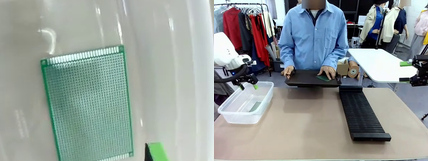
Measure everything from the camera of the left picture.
Work out how far the spot at x=76, y=12 is from the spot at x=111, y=118. (Unit: centimeters) Round it.
11 cm
Find the real distance, not the image one, between the spot at x=108, y=149 and the spot at x=170, y=27. (Unit: centimeters) Round it.
15 cm
Would you say the spot at x=105, y=75 is behind the spot at x=170, y=27, depth-wise, from the camera's view? True or false?
true
How far away does the spot at x=108, y=149 sit from the point where this was shot? (Unit: centimeters) Round it.
30 cm
what depth is the spot at x=76, y=12 at
(Unit: centimeters) Round it.
26 cm
Between the spot at x=73, y=1 and the spot at x=105, y=75, what's the distance? (Unit: centimeters) Round it.
8 cm
How far is the spot at x=73, y=1 from where the picture was taken? (Unit: centimeters) Round it.
26 cm
